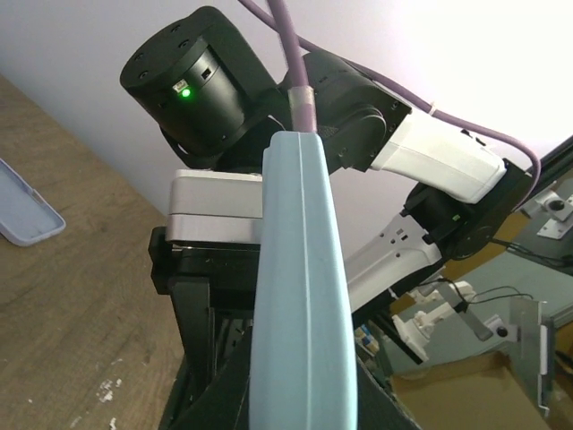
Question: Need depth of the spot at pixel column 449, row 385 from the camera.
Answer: The spot at pixel column 449, row 385 has a depth from the camera of 320.1 centimeters.

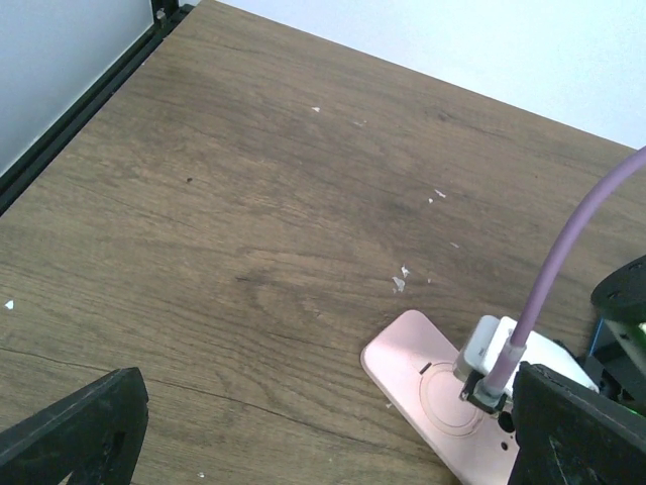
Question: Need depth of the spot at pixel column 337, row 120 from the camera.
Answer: The spot at pixel column 337, row 120 has a depth from the camera of 48.9 centimeters.

